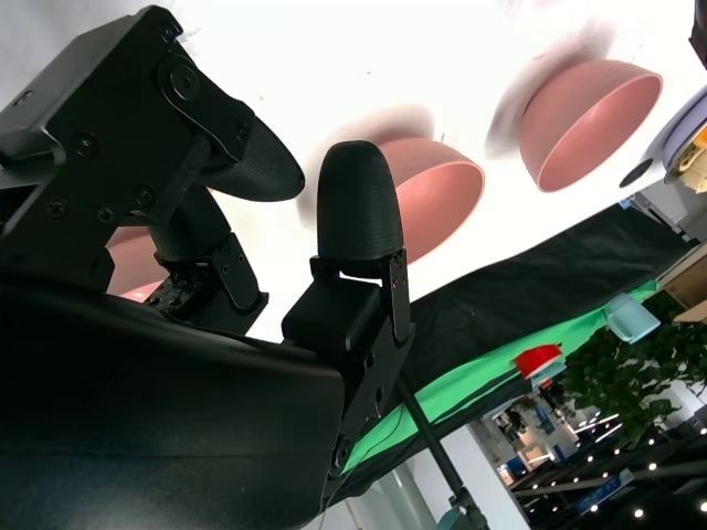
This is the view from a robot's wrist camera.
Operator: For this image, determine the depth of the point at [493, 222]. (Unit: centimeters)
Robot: 56.2cm.
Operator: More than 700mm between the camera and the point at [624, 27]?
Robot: No.
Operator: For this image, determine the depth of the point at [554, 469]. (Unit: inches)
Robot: 195.1in.
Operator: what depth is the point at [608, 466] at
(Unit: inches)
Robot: 187.0in.
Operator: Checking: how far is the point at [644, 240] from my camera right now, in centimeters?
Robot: 100.5cm.
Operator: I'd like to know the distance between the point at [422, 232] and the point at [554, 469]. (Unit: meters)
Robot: 5.584m.
